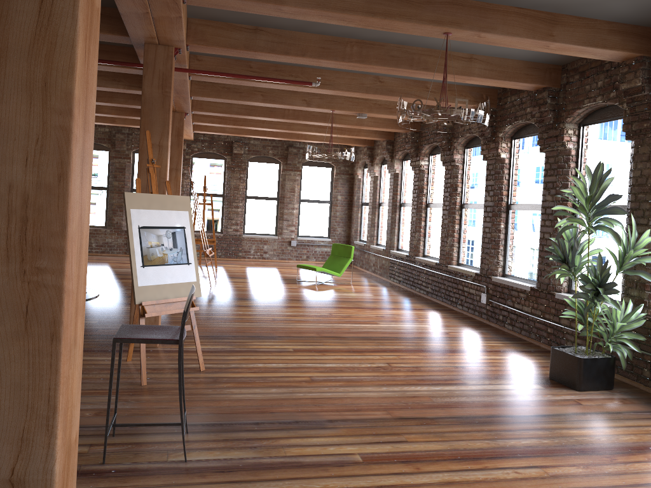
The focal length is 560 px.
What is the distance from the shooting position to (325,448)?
11.8 feet

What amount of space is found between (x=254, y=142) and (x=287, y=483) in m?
12.6

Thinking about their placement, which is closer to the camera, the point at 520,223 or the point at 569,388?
the point at 569,388

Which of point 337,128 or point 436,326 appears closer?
point 436,326

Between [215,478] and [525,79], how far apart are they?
5505 millimetres

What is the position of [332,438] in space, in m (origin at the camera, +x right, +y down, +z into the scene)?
(0.05, 1.47, 3.75)

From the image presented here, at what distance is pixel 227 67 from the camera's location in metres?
7.29

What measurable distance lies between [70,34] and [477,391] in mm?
4489

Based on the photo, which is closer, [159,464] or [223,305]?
[159,464]

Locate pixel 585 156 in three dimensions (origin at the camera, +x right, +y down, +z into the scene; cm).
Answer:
(303, -72, 656)

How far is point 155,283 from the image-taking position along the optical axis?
482 cm

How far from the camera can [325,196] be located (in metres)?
15.8

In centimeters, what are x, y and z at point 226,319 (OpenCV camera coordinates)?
(-129, 133, 733)

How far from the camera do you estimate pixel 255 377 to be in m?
4.96

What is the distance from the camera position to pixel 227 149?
14.9 meters

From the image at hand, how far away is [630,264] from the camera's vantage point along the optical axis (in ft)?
16.5

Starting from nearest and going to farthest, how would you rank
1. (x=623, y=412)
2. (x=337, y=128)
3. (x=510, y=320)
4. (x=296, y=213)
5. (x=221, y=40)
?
(x=623, y=412)
(x=221, y=40)
(x=510, y=320)
(x=337, y=128)
(x=296, y=213)

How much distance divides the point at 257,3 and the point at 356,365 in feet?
11.3

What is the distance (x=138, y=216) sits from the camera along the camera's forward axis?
4.83 metres

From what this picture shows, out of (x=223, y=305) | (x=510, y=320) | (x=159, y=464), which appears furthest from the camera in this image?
(x=223, y=305)

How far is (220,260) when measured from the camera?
14.7m

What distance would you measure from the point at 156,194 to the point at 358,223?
34.6 ft

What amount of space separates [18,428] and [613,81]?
6.11 meters
